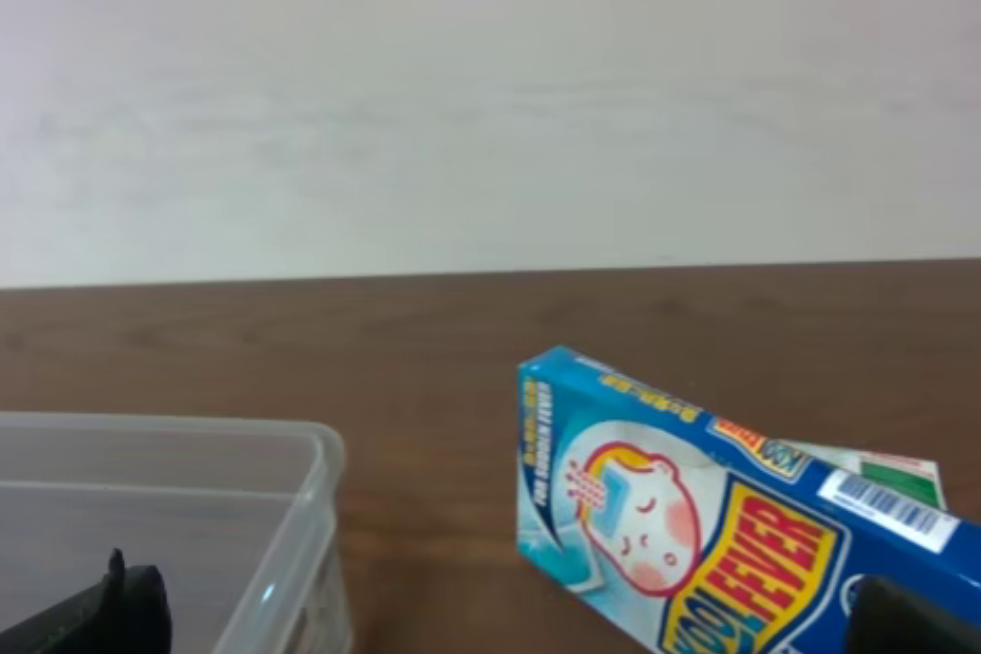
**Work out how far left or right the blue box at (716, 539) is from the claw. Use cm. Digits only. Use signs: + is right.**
7.0

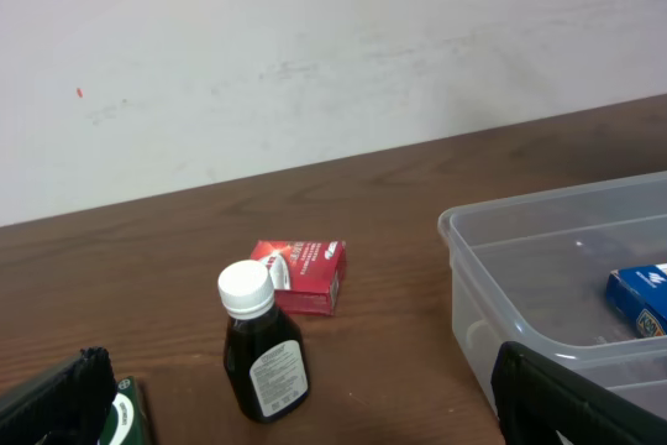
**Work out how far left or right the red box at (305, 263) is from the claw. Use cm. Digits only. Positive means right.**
1.1

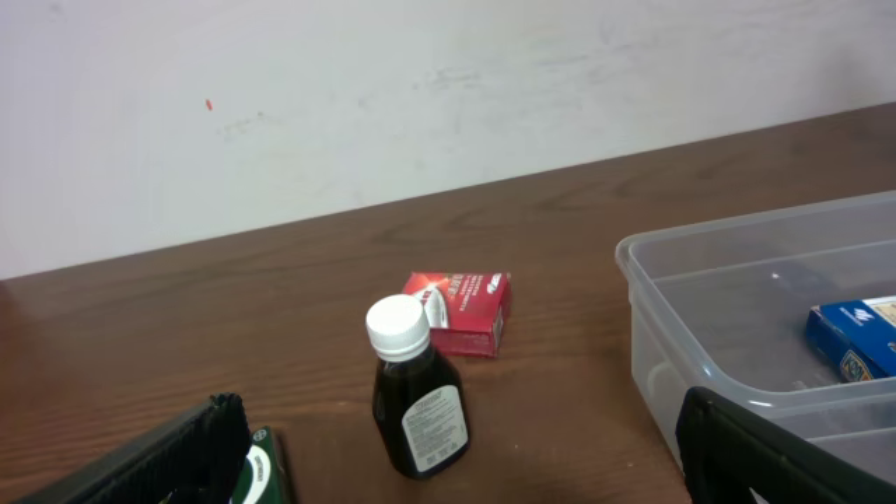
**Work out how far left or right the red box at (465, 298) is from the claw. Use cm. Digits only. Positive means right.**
1.1

